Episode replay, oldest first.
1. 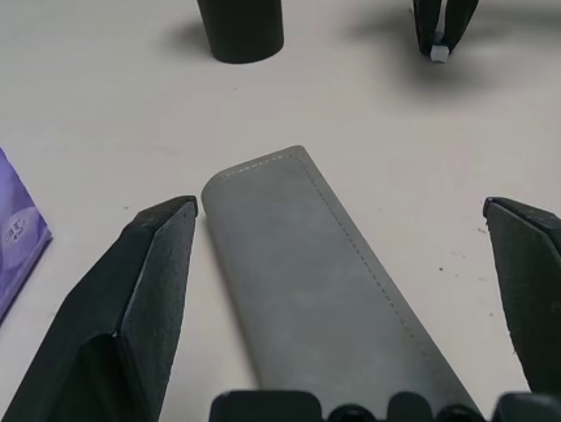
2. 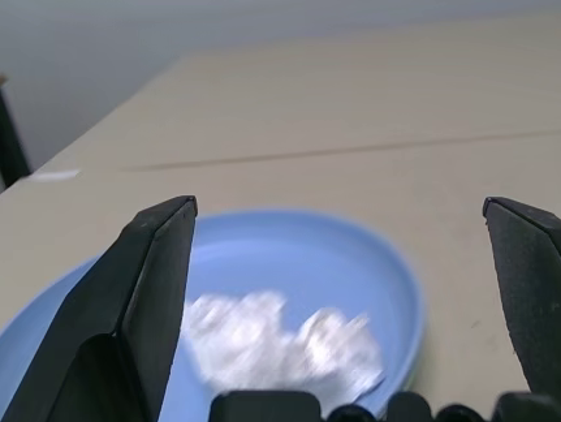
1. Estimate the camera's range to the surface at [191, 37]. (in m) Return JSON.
{"result_m": 1.336}
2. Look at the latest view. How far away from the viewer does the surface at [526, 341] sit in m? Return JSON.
{"result_m": 0.098}
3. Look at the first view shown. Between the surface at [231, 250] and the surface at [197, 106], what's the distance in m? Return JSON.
{"result_m": 0.178}
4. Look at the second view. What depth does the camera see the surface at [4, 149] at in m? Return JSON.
{"result_m": 1.154}
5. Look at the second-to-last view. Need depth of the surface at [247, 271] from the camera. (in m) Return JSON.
{"result_m": 0.202}
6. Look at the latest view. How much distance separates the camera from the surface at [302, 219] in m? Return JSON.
{"result_m": 0.304}
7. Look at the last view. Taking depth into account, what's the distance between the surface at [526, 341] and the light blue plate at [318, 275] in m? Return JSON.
{"result_m": 0.180}
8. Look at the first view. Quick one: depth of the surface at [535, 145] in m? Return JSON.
{"result_m": 0.280}
